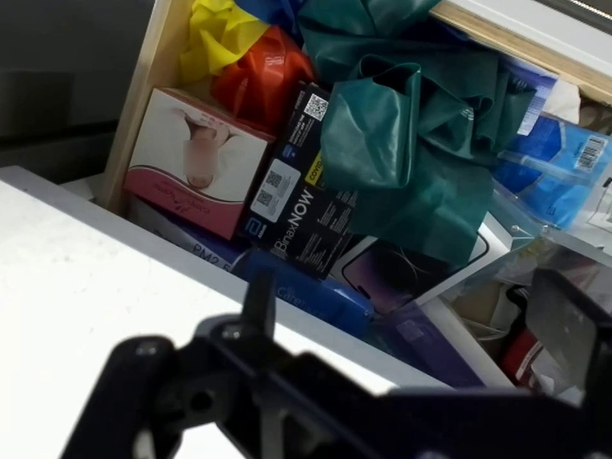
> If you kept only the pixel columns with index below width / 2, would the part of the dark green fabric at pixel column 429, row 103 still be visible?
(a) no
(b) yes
a
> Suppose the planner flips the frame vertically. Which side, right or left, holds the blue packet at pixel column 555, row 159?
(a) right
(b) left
a
